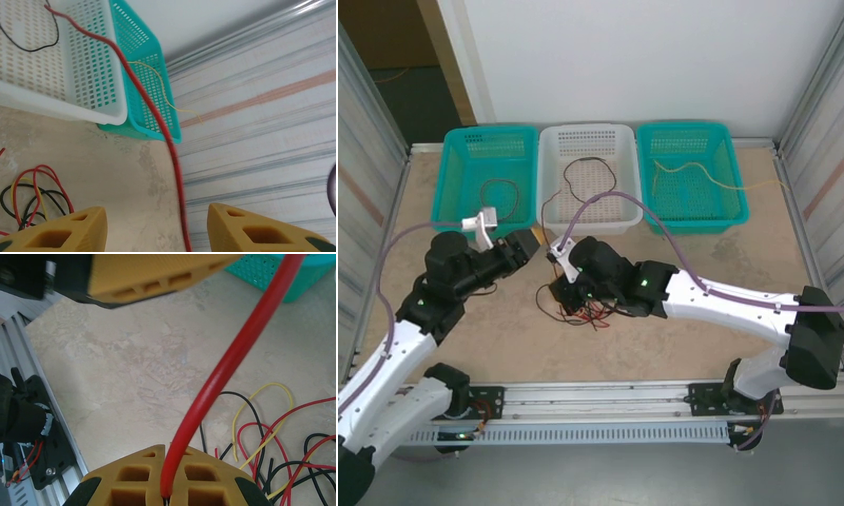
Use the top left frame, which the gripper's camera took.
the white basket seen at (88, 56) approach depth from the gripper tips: 15.0 in
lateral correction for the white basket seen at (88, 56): Left
